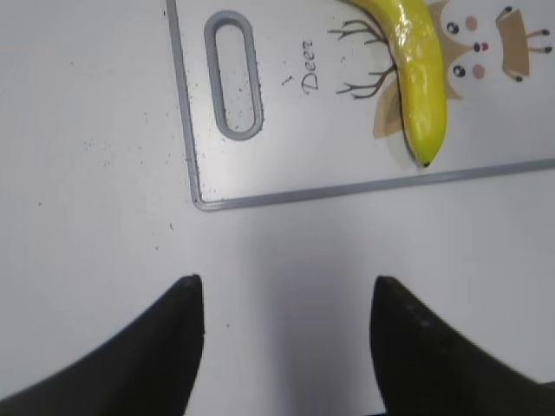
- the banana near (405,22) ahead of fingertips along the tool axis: 25.3 cm.
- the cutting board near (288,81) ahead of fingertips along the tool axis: 26.9 cm.
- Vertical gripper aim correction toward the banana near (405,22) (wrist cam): Up.
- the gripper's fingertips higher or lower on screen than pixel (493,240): Lower.
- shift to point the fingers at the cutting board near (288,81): Right: 0.3 cm, up: 3.7 cm.
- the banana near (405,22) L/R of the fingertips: Right.
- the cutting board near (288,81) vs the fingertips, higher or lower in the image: Higher.
